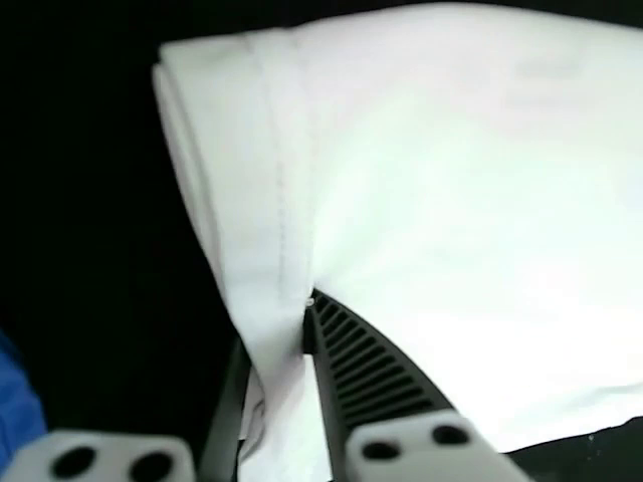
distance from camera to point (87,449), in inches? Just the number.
3
